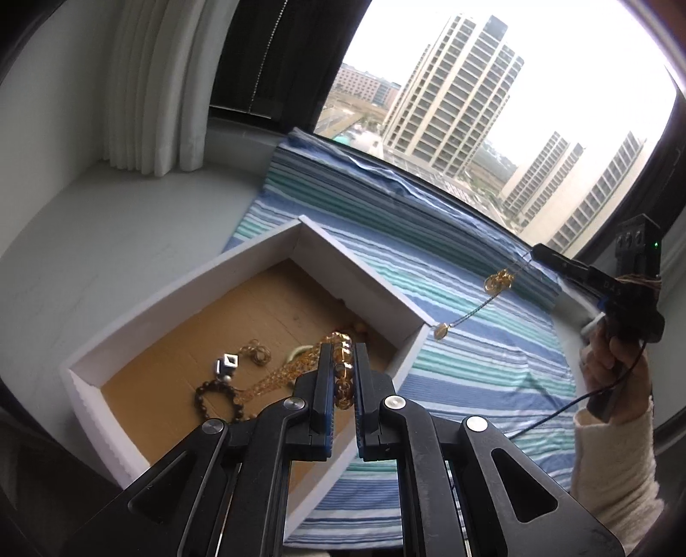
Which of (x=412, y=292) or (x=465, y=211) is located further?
(x=465, y=211)

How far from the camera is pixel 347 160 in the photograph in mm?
695

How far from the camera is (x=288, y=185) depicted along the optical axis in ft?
2.240

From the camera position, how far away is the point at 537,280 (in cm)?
83.8

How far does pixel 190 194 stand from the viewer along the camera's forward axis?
57.0cm

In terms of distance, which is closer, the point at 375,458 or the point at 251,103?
the point at 375,458

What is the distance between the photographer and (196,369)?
0.333 metres

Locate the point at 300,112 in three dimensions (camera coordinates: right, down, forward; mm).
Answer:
(-120, -512, 671)

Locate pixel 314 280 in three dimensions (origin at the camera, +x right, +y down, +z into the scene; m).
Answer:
(-0.052, -0.005, 0.536)

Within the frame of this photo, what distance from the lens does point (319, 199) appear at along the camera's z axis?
704 mm

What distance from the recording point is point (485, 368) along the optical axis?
0.557 meters

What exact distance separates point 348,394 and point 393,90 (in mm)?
846

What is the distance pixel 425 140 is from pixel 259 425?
35.16 inches

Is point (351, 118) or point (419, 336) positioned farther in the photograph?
point (351, 118)

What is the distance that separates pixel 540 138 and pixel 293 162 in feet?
2.852

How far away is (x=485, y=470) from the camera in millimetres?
43

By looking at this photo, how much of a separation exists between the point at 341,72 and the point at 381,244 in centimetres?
54.8

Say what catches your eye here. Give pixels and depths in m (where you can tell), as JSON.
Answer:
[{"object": "white jewelry box", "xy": [179, 295], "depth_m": 0.316}, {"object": "bare grey ledge", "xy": [107, 239]}, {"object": "amber bead necklace", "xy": [343, 369]}, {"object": "white pleated curtain", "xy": [150, 85]}, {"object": "square silver charm", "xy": [227, 363], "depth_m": 0.350}, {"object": "dark bead bracelet", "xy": [217, 397]}]
